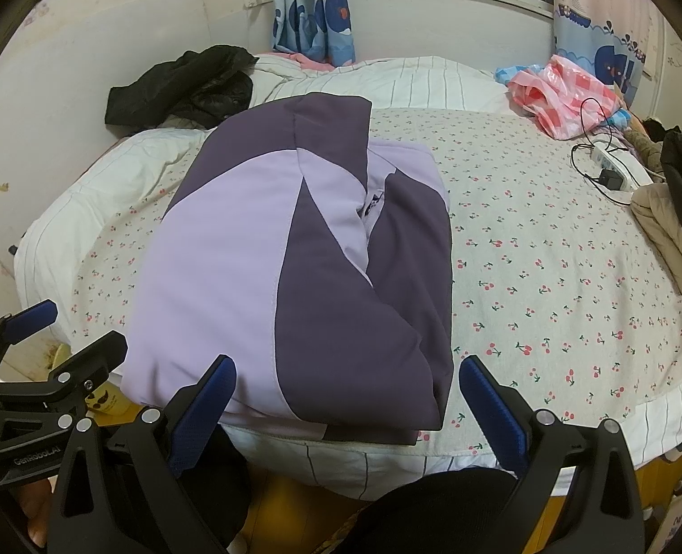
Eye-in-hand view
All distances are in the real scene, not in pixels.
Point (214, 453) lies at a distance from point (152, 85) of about 92.7cm.
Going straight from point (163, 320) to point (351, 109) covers 23.7cm.
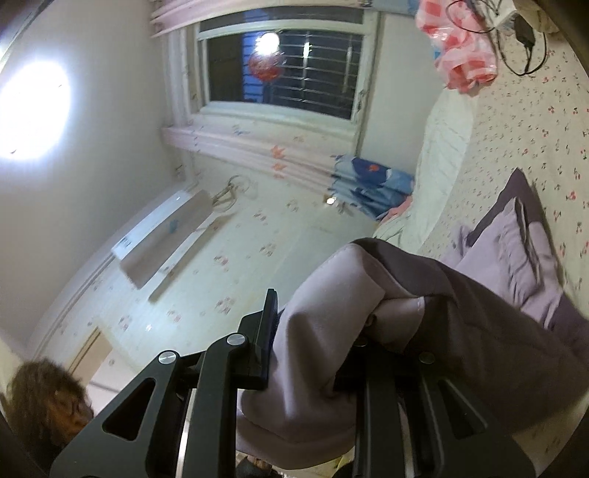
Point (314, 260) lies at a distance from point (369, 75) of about 132.3cm.
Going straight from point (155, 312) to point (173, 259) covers 48.4cm.
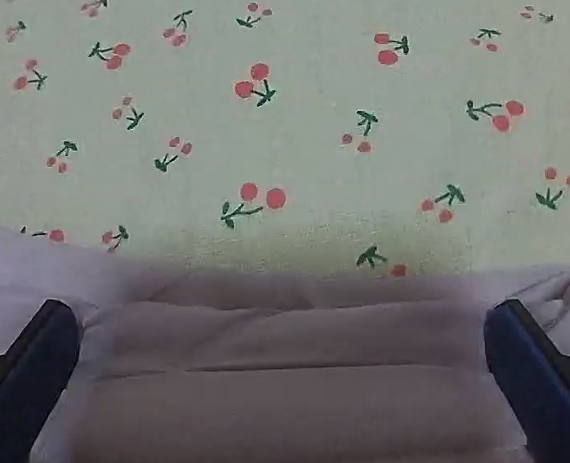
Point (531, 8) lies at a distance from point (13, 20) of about 20.1cm.
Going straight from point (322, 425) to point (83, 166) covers 9.9cm.
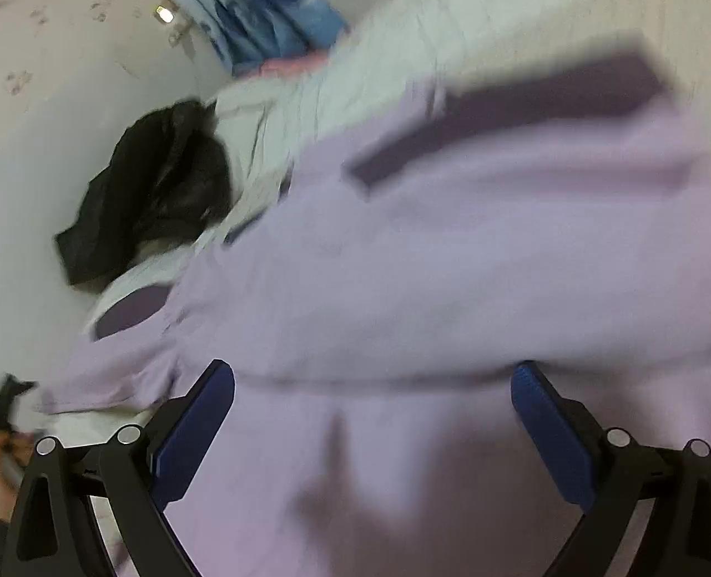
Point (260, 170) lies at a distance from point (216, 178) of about 15.5cm.
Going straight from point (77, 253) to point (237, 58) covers 65.0cm.
